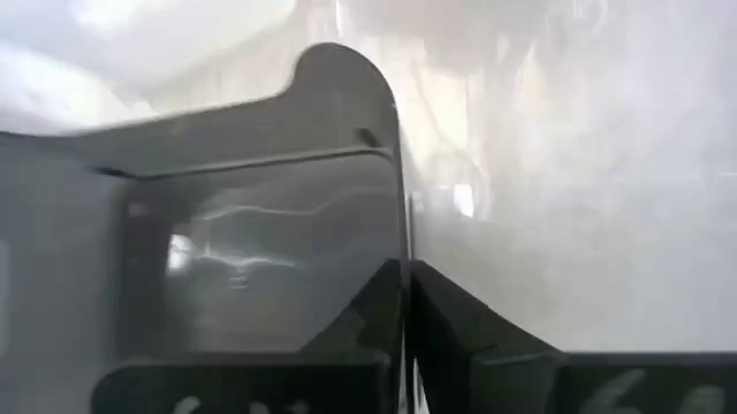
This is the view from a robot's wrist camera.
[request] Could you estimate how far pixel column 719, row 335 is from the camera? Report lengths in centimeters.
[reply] 16.9
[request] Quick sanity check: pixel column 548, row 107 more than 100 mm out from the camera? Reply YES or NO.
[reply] YES
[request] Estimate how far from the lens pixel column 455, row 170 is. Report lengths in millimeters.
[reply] 189
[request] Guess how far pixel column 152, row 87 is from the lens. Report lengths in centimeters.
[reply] 21.5
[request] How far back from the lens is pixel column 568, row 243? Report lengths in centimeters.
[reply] 18.0
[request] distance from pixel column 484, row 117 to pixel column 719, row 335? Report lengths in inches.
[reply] 5.8
